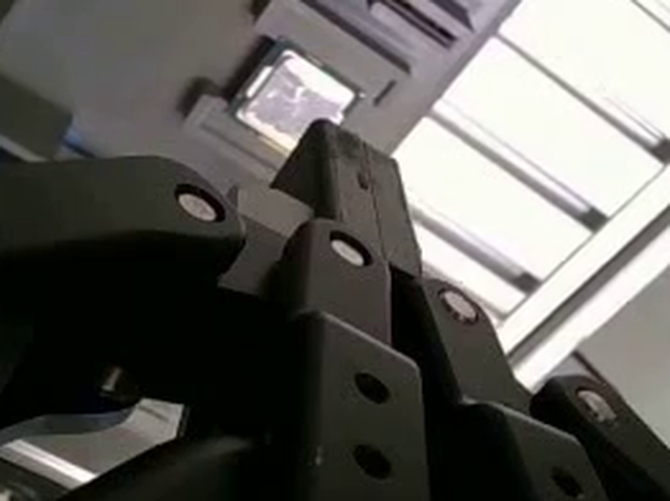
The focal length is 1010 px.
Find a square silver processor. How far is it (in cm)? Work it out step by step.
Pixel: (290, 93)
Opposite edges: (267, 138), (318, 68)
Size in the image = √((318 - 267)² + (138 - 68)²) = 87 px
True size ≈ 3.2 cm
Distance = focal length × true size / size in the image = 1010 × 3.2 / 87 = 37.1 cm
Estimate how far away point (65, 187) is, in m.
0.103
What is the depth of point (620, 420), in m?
0.113
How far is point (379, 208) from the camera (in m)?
0.139
